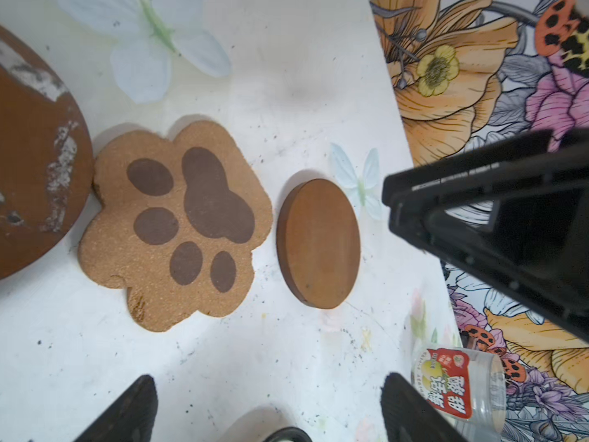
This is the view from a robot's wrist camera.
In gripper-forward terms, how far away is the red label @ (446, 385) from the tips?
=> Estimated 15.9 cm.
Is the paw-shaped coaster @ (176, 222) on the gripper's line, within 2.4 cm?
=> nope
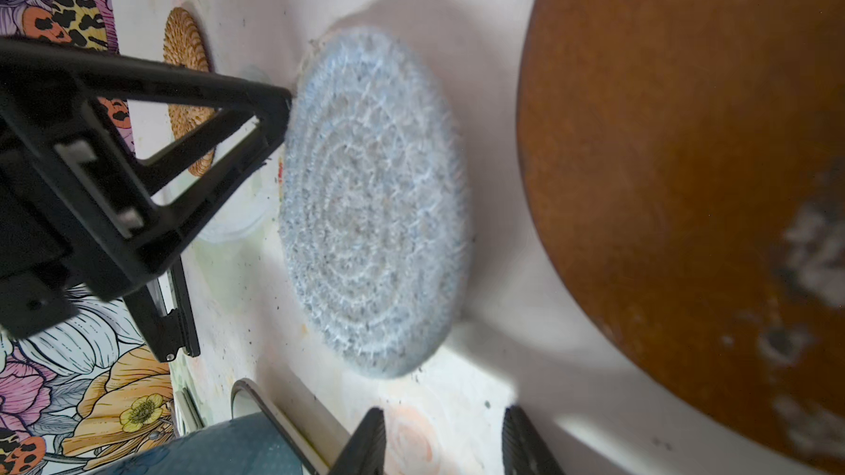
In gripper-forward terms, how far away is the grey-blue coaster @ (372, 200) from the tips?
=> Estimated 3.1 cm.
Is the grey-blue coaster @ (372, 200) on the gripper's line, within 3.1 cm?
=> nope
